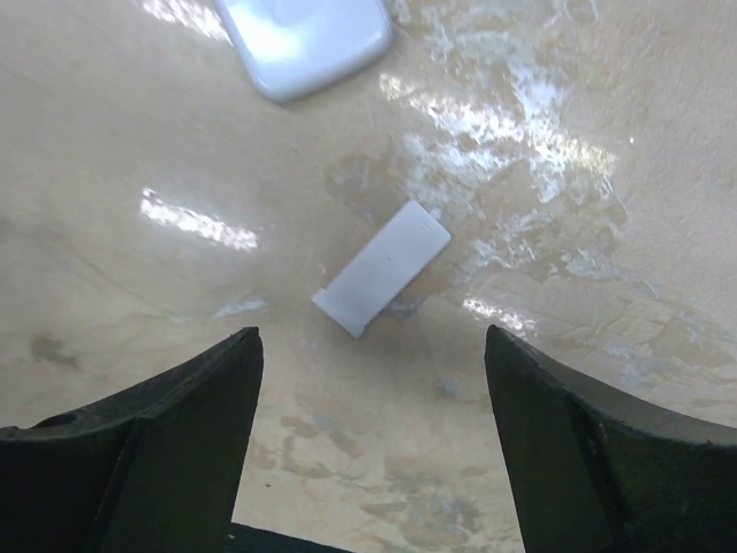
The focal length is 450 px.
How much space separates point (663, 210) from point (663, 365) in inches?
2.87

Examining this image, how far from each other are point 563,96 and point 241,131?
12.7 cm

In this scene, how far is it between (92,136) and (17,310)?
0.088m

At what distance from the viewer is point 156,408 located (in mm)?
81

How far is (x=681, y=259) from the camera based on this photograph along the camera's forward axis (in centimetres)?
19.4

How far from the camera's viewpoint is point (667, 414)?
80 mm

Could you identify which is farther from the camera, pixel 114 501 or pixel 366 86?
pixel 366 86

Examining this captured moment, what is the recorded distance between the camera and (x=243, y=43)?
154 millimetres

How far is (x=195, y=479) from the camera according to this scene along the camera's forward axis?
3.70 inches

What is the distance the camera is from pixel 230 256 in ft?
0.636

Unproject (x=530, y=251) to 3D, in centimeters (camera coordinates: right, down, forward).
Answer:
(6.5, -1.4, 19.3)

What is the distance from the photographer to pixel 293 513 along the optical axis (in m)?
0.233

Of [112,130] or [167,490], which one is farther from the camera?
[112,130]

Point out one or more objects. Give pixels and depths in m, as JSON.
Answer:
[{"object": "table", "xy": [151, 278], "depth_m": 0.197}]

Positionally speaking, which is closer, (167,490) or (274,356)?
(167,490)

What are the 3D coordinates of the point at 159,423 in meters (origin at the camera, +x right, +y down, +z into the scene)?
(-0.038, 0.024, 0.078)

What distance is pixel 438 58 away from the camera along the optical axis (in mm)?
172

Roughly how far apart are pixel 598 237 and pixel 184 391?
0.562 ft
